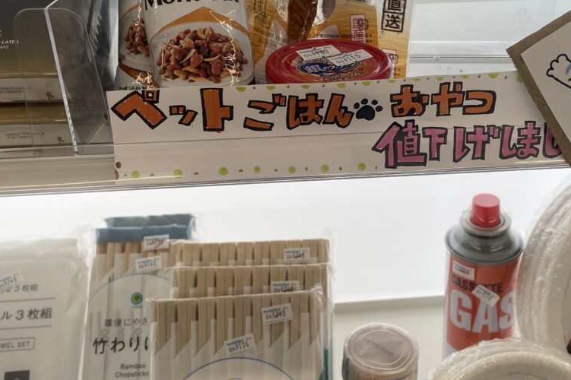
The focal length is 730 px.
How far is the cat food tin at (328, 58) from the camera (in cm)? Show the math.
Edges: (265, 63), (388, 57)
Real size ≈ 7.0 cm
Size in pixels = √((388 − 265)² + (63 − 57)²) = 123 px
Distance from the camera = focal length × real size ÷ size in pixels = 730 × 7.0 ÷ 123 = 41.5 cm
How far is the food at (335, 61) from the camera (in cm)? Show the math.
Edges: (265, 63), (388, 57)
Real size ≈ 7.0 cm
Size in pixels = √((388 − 265)² + (63 − 57)²) = 123 px
Distance from the camera = focal length × real size ÷ size in pixels = 730 × 7.0 ÷ 123 = 41.5 cm
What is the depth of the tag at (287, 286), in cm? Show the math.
Edges: (270, 287), (300, 285)
Real size ≈ 2.3 cm
Size in pixels = √((300 − 270)² + (287 − 285)²) = 30 px
Distance from the camera = focal length × real size ÷ size in pixels = 730 × 2.3 ÷ 30 = 56.0 cm
